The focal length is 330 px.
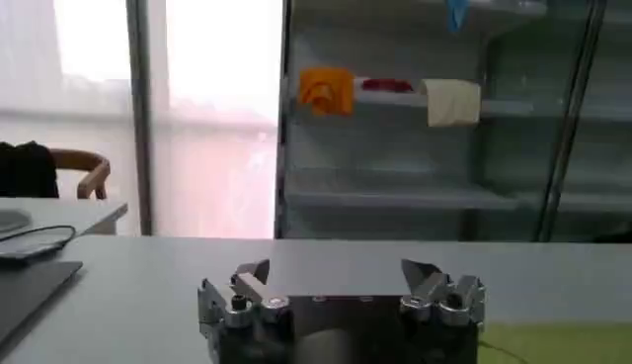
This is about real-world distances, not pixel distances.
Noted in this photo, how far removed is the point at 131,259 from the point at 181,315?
173 millimetres

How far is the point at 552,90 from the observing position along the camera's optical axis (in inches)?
55.34

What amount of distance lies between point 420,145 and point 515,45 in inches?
24.38

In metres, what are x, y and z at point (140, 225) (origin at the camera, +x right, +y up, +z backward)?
(-0.937, -0.206, -1.722)

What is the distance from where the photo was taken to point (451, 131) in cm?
154.3

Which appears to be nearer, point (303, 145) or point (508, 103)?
point (508, 103)

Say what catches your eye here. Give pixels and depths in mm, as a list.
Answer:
- T-shirt [563,347]: 364 mm

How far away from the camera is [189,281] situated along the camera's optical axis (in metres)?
0.448

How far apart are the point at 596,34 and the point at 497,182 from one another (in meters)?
0.659

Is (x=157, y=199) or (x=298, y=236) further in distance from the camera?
(x=157, y=199)

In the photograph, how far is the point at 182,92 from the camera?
1596 millimetres

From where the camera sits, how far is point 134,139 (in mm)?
1634

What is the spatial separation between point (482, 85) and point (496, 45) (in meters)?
0.181

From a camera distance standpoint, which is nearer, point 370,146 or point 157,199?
point 370,146

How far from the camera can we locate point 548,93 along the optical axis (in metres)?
1.400

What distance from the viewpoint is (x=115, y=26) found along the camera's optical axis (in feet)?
4.982

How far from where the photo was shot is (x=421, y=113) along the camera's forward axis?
59.18 inches

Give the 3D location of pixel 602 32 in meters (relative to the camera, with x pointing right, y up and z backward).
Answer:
(1.317, 0.708, -1.496)
